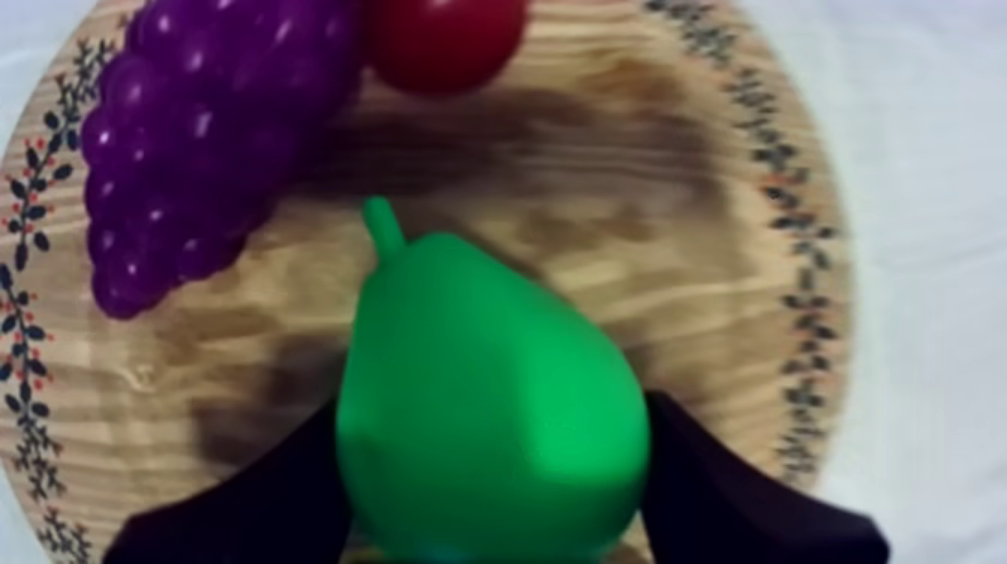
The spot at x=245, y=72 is 5 cm above the table.
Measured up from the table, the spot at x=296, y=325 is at 0 cm.
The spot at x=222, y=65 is 5 cm above the table.
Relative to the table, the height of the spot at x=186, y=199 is 4 cm.
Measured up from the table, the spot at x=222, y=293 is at 0 cm.
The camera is 17 cm above the table.
